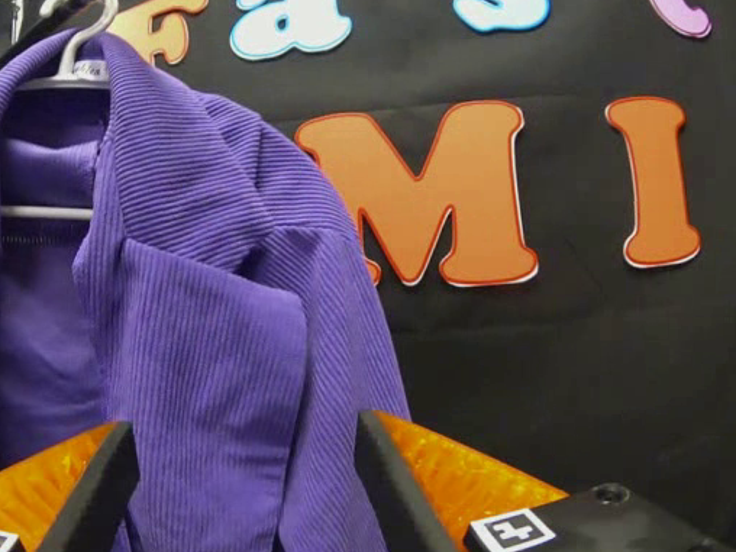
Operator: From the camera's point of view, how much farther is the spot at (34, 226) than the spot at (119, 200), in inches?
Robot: 1.4 in
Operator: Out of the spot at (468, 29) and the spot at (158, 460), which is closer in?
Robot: the spot at (158, 460)
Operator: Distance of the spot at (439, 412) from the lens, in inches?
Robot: 28.5 in
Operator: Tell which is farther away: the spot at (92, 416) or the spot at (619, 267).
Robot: the spot at (619, 267)
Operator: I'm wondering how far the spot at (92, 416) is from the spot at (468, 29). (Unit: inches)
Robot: 33.4 in
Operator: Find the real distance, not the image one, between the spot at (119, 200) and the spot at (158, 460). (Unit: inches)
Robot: 6.6 in
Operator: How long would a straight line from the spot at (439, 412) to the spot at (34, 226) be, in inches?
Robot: 25.7 in
